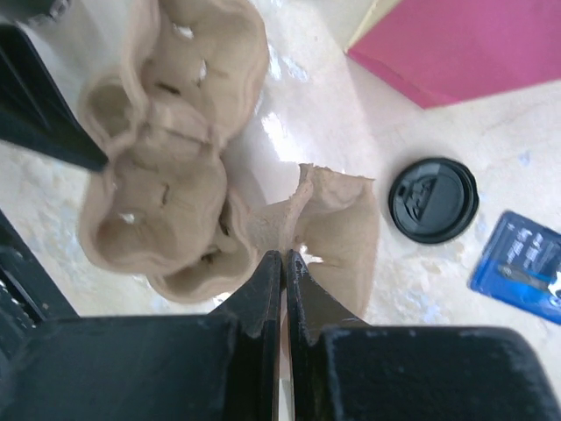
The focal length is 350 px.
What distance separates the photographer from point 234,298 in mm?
91

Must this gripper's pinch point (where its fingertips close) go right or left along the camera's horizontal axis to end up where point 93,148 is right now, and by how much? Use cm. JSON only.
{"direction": "left", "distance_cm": 10.8}

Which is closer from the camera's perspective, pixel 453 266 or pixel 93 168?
pixel 93 168

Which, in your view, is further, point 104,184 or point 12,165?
point 12,165

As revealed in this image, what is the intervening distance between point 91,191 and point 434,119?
1.102 feet

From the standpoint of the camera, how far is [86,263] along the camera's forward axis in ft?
1.18

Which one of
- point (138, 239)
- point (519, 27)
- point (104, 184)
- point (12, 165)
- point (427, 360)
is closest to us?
point (427, 360)

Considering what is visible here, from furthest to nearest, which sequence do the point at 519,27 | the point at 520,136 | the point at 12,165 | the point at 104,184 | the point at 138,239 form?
the point at 520,136 → the point at 12,165 → the point at 138,239 → the point at 104,184 → the point at 519,27

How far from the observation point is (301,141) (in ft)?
1.19

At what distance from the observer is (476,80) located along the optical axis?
0.848ft

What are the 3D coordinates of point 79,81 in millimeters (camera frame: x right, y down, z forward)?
(-201, -130, 329)

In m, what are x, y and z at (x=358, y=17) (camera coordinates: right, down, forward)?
(0.071, -0.200, 0.346)

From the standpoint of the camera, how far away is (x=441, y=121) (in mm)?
374

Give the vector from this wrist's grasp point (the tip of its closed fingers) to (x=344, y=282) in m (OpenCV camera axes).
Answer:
(0.033, 0.019, 0.041)

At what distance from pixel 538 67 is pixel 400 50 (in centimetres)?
10.3

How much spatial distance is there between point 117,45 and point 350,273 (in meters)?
0.31

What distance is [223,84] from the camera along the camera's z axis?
0.29 metres

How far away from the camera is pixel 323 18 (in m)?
0.34

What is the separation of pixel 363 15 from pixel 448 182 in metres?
0.19

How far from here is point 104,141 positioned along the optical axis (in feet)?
0.94

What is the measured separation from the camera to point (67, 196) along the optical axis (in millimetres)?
347

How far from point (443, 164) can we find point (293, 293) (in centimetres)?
31.8

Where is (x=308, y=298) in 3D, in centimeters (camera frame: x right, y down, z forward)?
(0.5, 2.2, 9.0)

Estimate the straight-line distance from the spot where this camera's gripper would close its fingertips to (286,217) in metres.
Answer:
0.02

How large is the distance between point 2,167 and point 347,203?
352mm

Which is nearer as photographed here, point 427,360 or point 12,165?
point 427,360

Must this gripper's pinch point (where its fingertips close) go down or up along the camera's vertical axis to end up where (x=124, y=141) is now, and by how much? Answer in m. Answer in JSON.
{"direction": "up", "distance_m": 0.069}
